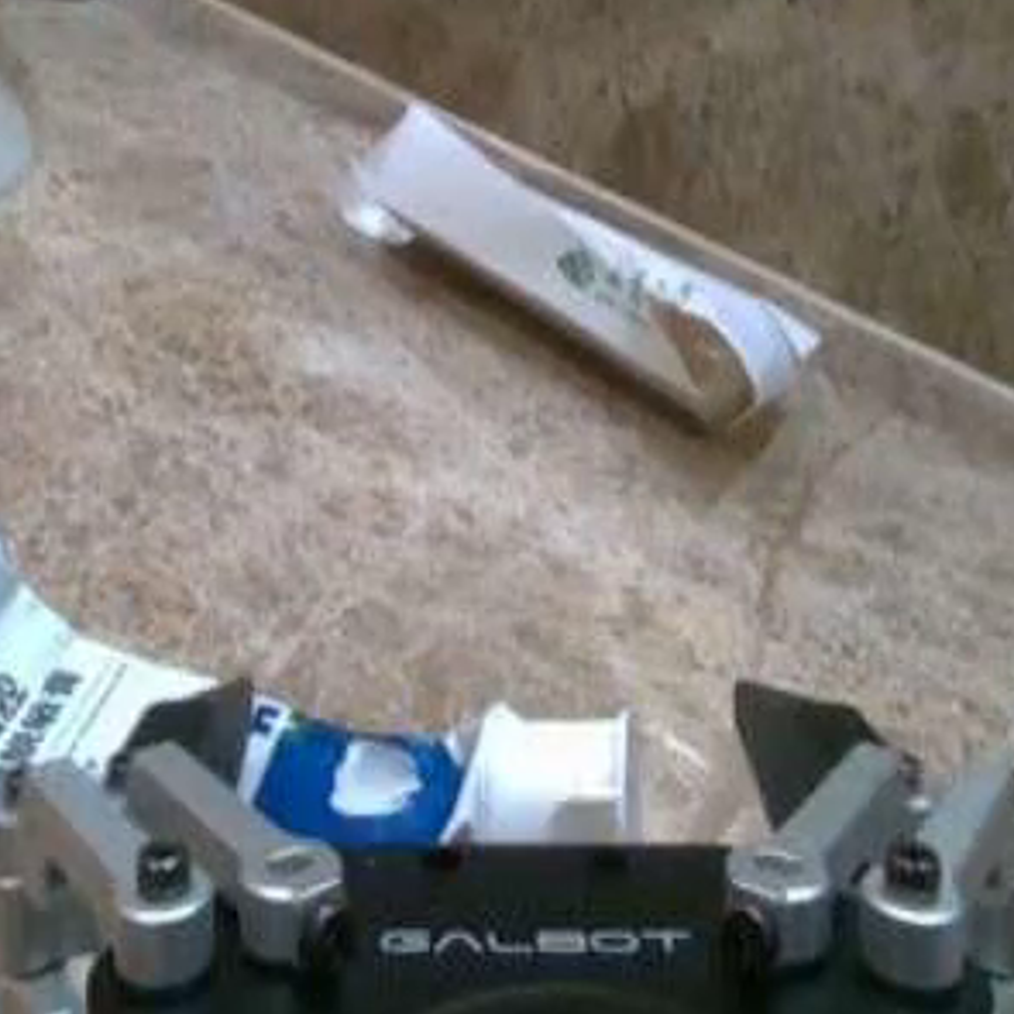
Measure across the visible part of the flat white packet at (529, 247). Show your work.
Physical size ≈ 16.0 cm
Endpoints: (365, 154), (784, 392)
Size in the image = √((784 − 365)² + (392 − 154)²) = 482 px
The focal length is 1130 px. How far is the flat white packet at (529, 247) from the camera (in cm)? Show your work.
Depth = focal length × physical size ÷ size in the image = 1130 × 16.0 ÷ 482 = 37.5 cm
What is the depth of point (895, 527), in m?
0.335
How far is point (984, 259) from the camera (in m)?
0.411
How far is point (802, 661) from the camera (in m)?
0.283
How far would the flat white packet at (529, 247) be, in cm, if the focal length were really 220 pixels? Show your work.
Depth = focal length × physical size ÷ size in the image = 220 × 16.0 ÷ 482 = 7.3 cm
